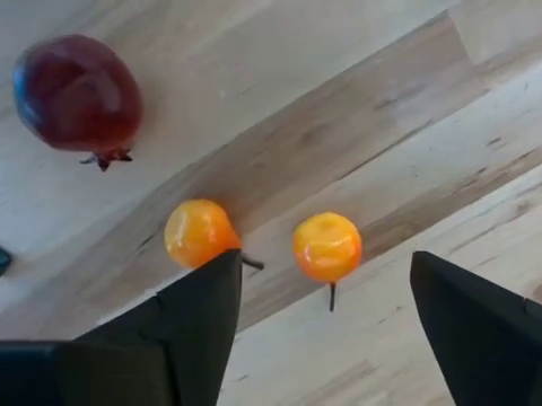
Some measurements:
The spot at pixel (206, 318) or the dark red fruit at (77, 107), which one's closer?
[A] the spot at pixel (206, 318) [B] the dark red fruit at (77, 107)
-> A
What depth does the camera see the spot at pixel (533, 91) at?
[A] 10.5 cm [B] 16.8 cm
-> B
Give the depth of the spot at pixel (460, 65) relative to the camera.
[A] 16.9 cm [B] 31.7 cm
-> A
How far does the camera sit from the spot at pixel (475, 255)?
[A] 29.3 cm [B] 18.2 cm
-> B
The spot at pixel (358, 120) — depth?
[A] 17.5 cm [B] 8.8 cm
-> A
The dark red fruit at (77, 107) and the spot at pixel (206, 318): distance?
[A] 15.7 cm [B] 11.1 cm [C] 22.1 cm
-> B
Find the distance between the spot at pixel (248, 186) and the camera.
[A] 18.3 cm [B] 10.7 cm [C] 31.5 cm
-> A
